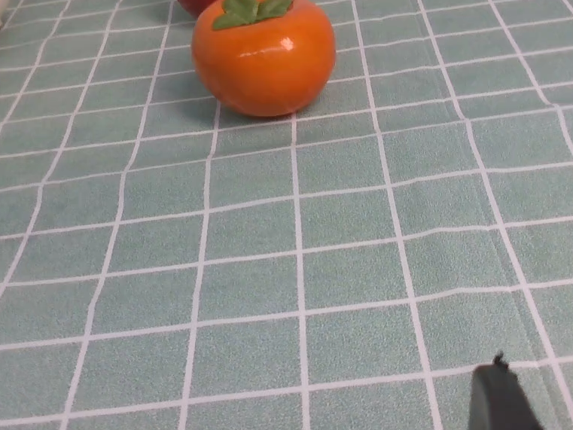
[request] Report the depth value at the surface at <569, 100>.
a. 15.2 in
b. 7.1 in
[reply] a
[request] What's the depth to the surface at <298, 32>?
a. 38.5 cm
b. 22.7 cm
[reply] a
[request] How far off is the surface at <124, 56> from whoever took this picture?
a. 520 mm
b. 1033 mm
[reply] a
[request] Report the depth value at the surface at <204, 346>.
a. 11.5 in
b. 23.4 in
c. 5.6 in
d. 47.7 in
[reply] a
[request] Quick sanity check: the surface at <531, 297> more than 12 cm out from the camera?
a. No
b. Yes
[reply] b
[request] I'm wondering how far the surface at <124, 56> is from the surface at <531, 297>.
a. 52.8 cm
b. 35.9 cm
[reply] b
